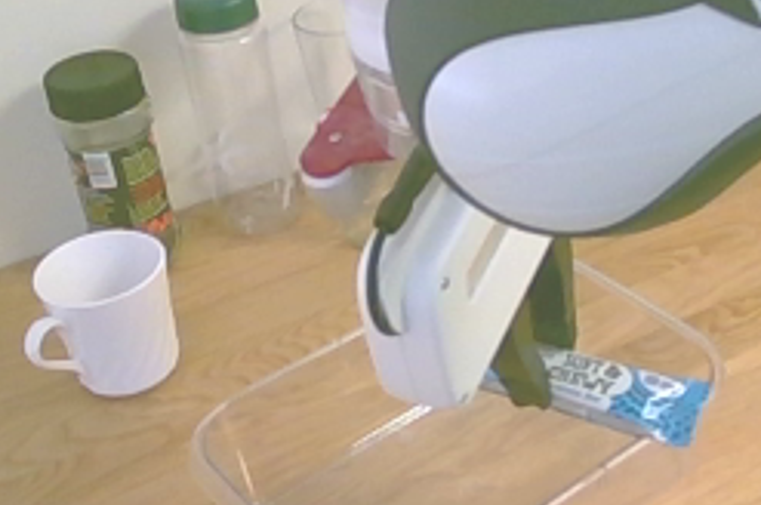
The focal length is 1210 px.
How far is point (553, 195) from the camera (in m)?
0.31
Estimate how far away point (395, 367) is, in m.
0.47
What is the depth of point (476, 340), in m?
0.48
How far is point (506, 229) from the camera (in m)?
0.49
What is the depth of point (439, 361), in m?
0.46
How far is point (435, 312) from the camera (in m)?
0.44
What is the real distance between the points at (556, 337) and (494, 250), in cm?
13.5
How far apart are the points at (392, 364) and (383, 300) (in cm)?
4.2
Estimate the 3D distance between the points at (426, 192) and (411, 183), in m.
0.01
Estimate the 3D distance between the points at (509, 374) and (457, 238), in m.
0.15
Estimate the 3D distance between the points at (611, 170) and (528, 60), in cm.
3.6
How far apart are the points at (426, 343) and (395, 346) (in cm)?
1.5
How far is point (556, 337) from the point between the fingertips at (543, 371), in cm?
1.9
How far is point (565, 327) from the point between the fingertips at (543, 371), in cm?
2.8
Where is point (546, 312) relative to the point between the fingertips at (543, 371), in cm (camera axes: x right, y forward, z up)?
0.0, -1.7, 3.0
